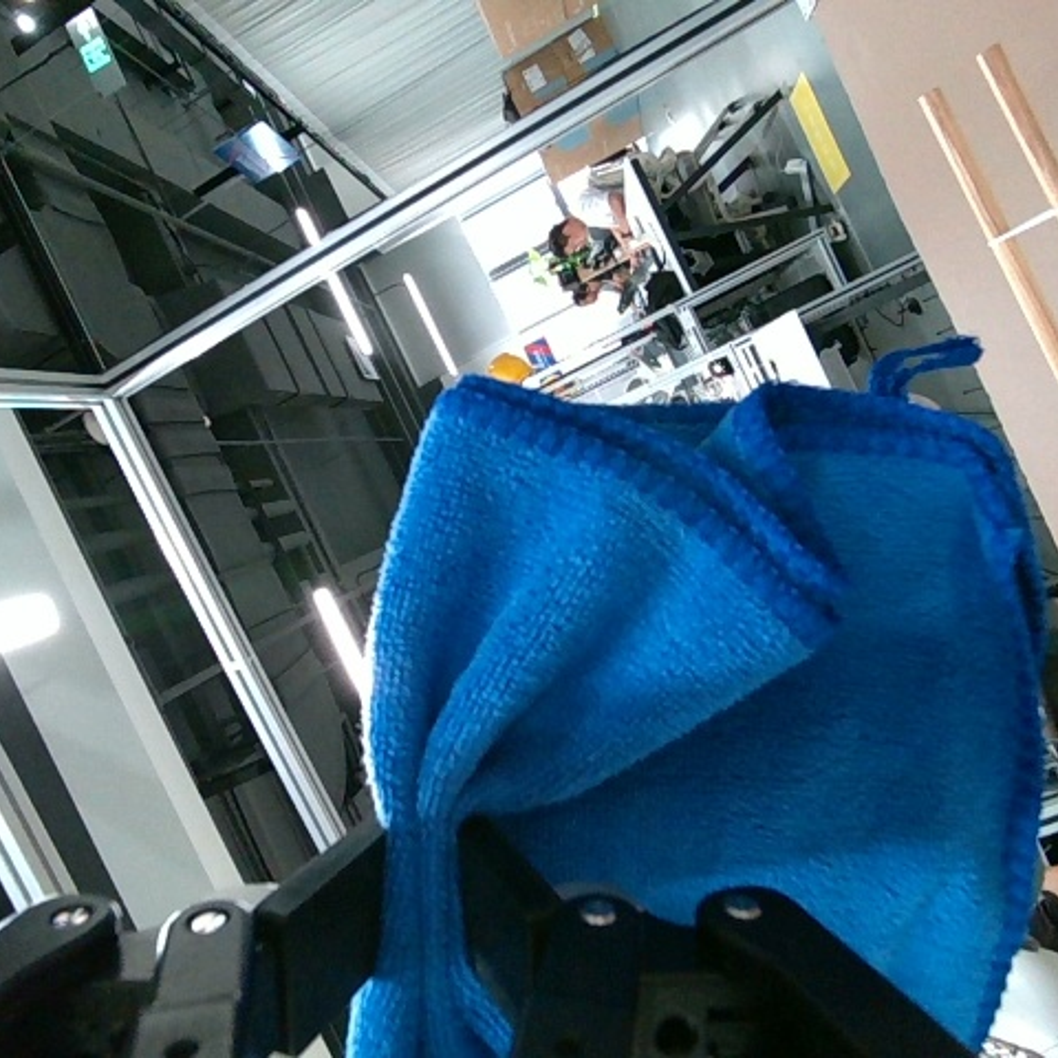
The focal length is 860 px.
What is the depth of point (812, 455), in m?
0.139
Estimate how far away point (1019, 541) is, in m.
0.136
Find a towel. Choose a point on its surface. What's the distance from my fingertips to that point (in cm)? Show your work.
Where the fingertips would meet: at (429, 843), depth: about 16.4 cm
Towel: at (724, 684), depth: about 12.5 cm
Forward = object depth - fingertip depth = 12.5 - 16.4 = -3.9 cm
Right of the fingertips: about 4.6 cm
Down from the fingertips: about -3.7 cm
Total distance = sqrt(forward^2 + right^2 + down^2) = sqrt((-3.9)^2 + 4.6^2 + (-3.7)^2) = 7.1 cm
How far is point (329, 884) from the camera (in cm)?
11.9
